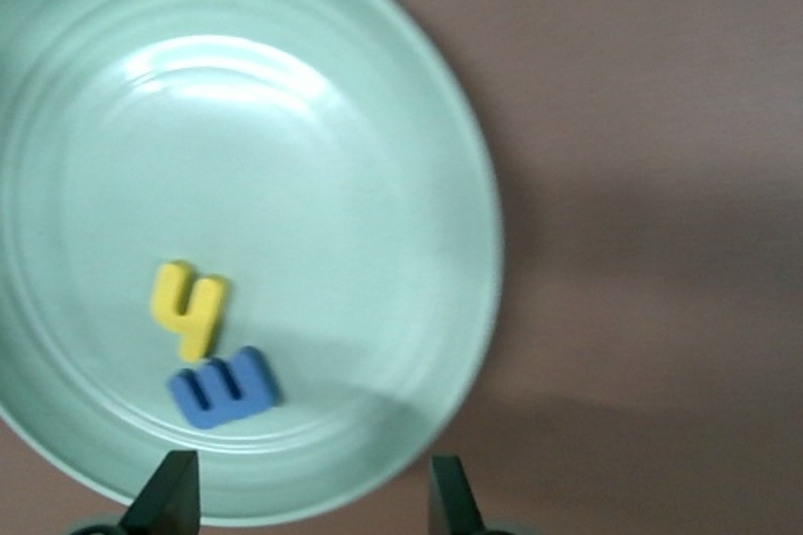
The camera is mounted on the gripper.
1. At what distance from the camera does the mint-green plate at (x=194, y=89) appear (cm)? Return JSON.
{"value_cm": 21.3}
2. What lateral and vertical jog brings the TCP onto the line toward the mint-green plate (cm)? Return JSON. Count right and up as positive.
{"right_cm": -4.3, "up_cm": 11.7}
